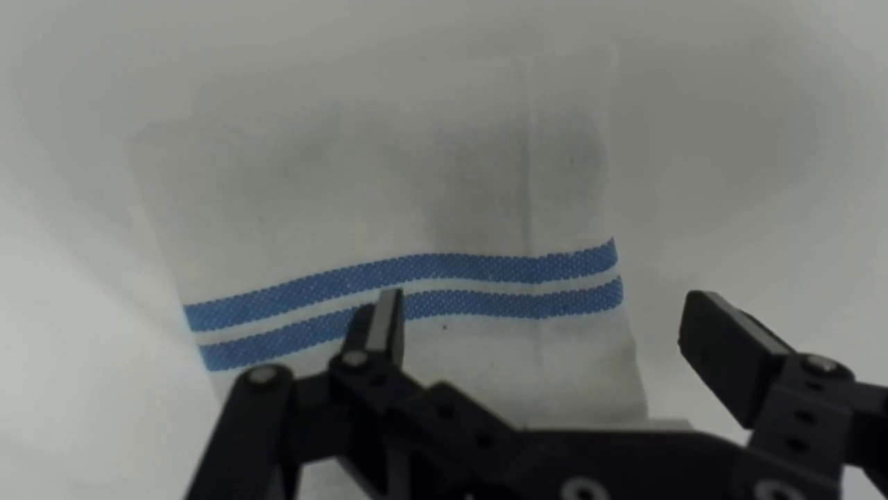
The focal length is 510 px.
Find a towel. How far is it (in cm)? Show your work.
Location: (390, 165)
Edges: (164, 255), (606, 217)
Size in the image = sqrt((606 - 164)**2 + (255 - 217)**2) = 444 px
Physical size ~ 16.5 cm
Distance from the camera = focal length * physical size / size in the image = 510 * 16.5 / 444 = 19.0 cm
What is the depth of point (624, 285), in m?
0.204
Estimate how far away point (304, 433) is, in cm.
11.0
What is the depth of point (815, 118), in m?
0.187
